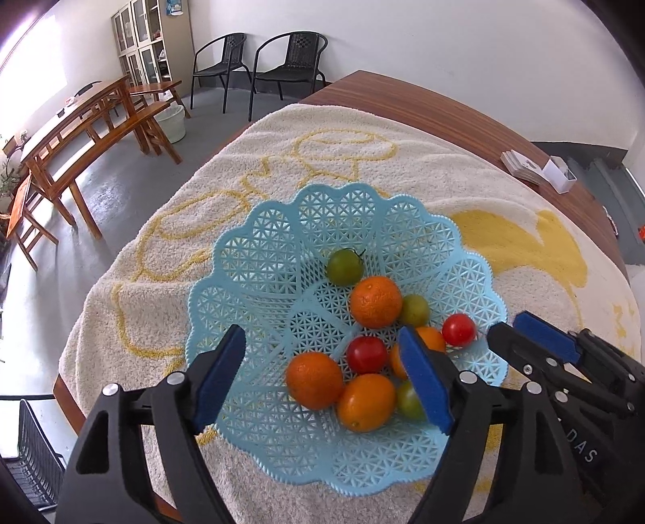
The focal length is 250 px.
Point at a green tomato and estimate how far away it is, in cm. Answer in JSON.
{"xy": [344, 267], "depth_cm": 18.9}
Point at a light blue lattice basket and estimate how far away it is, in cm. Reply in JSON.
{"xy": [258, 258], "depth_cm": 18.5}
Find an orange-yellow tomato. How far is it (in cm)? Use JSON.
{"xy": [366, 402], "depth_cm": 13.0}
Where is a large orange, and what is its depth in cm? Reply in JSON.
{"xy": [375, 301], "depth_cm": 16.3}
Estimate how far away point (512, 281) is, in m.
0.22
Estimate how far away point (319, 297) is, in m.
0.20
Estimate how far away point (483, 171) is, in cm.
32.3
